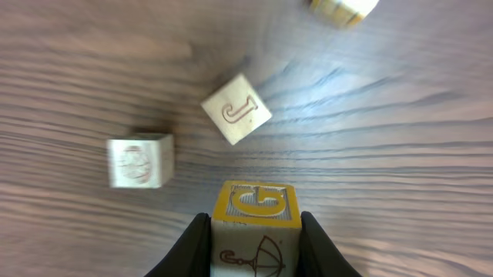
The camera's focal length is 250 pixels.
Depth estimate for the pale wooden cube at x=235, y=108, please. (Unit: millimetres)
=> 143 millimetres
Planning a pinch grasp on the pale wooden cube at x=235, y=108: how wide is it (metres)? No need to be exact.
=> 0.03 metres
